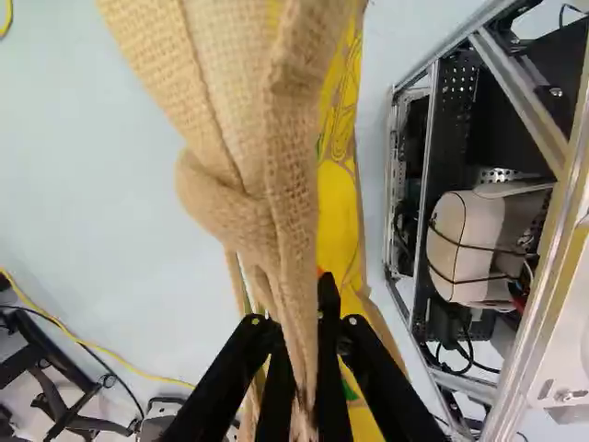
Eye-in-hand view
> By what amount is the spot at pixel (453,82) deeper than the spot at pixel (228,362)?
about 20.9 cm
